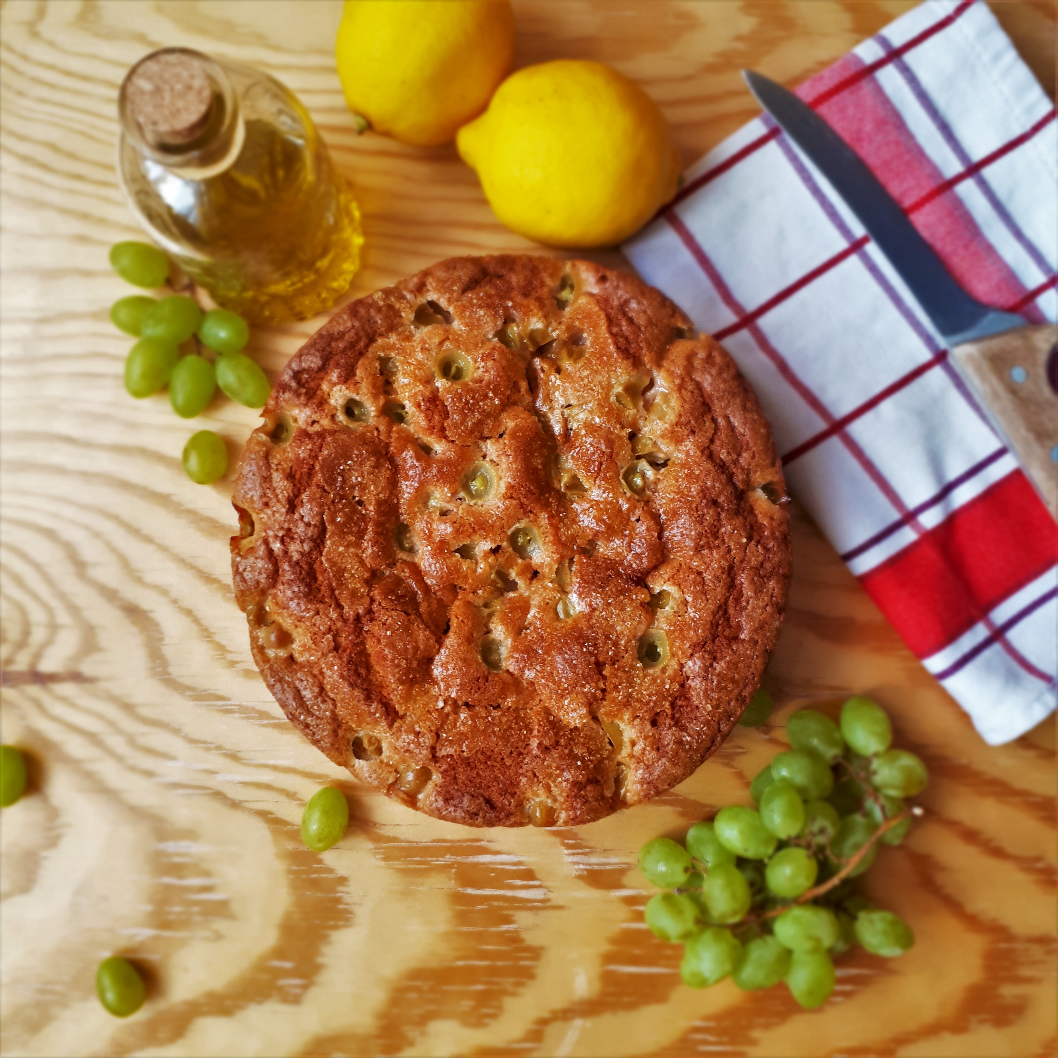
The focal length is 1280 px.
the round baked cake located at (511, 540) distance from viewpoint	49.1 centimetres
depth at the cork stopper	44.4 centimetres
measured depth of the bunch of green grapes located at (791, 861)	49.6 centimetres
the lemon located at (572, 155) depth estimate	49.7 centimetres
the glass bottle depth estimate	49.0 centimetres
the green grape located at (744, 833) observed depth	50.6 centimetres
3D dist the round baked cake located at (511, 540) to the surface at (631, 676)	6.9 centimetres
